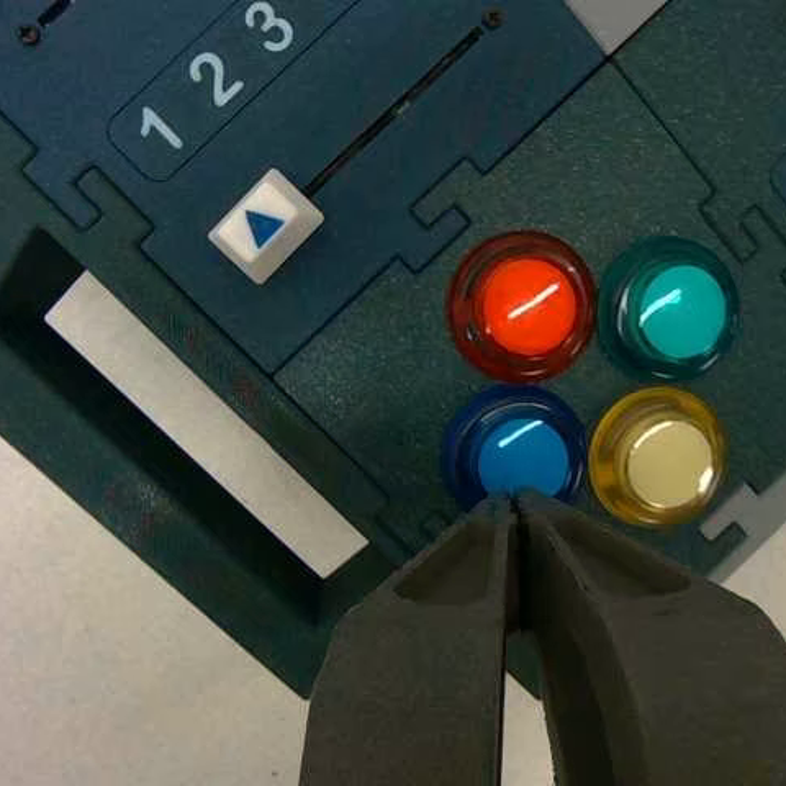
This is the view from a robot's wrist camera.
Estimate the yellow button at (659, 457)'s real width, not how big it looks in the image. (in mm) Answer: That'd be about 31 mm.
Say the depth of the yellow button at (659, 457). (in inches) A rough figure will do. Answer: Maybe 6 in.
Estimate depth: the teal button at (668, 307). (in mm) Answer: About 152 mm from the camera.
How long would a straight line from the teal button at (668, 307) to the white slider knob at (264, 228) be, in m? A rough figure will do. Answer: ~0.08 m
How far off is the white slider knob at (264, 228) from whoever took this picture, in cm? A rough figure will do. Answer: The camera is 13 cm from the white slider knob at (264, 228).
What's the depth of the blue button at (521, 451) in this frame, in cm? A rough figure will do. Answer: The depth is 15 cm.
